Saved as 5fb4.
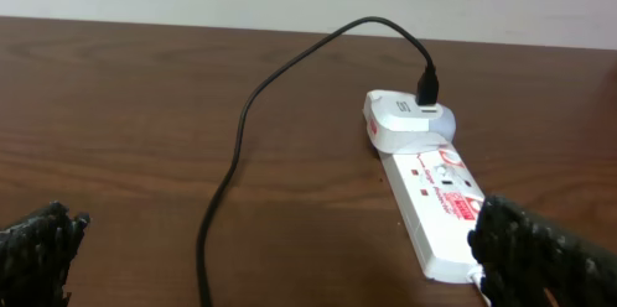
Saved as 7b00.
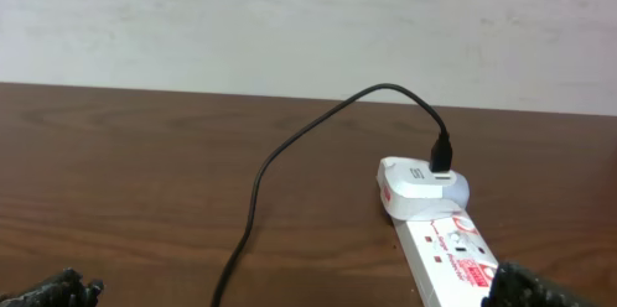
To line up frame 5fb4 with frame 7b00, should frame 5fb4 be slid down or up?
down
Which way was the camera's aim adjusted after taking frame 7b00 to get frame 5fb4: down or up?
down
